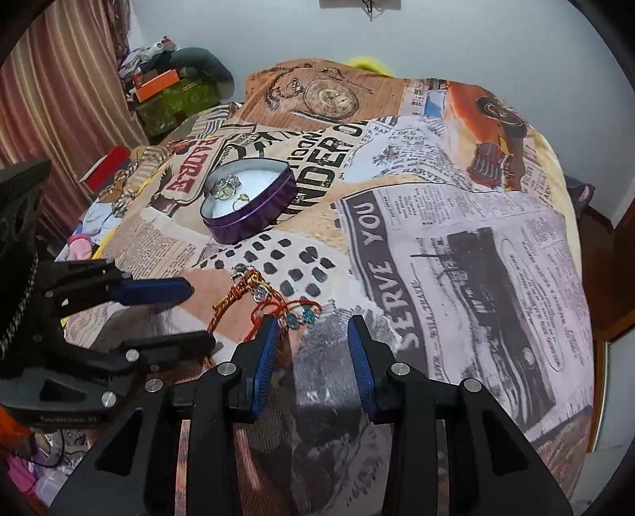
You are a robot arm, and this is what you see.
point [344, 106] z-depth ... 47 centimetres.
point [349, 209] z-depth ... 19 centimetres.
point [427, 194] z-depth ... 19 centimetres.
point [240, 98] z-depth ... 140 centimetres.
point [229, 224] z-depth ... 21 centimetres.
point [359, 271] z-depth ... 15 centimetres.
